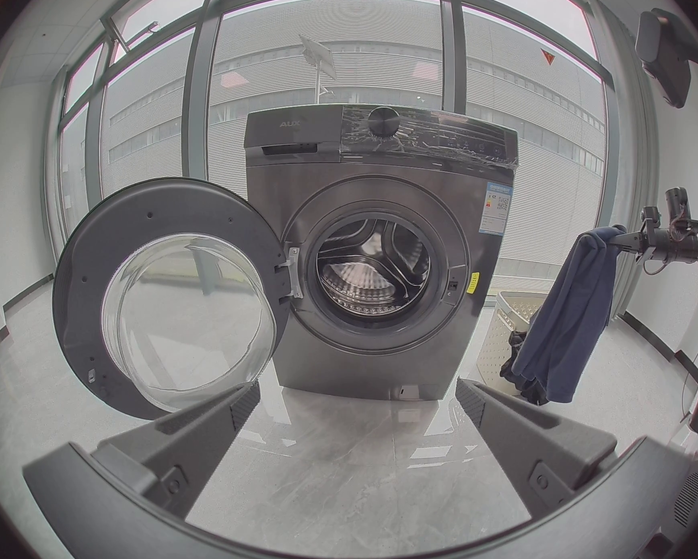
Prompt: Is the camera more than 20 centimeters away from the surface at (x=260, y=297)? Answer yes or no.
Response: Yes

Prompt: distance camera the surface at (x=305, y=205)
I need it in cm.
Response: About 42.6 centimeters

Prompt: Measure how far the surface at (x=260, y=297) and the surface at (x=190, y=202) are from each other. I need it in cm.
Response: About 18.9 centimeters

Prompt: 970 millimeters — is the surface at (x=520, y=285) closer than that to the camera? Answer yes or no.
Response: No

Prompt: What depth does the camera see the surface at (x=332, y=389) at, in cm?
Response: About 65.4 centimeters

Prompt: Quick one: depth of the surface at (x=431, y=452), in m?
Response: About 0.487 meters

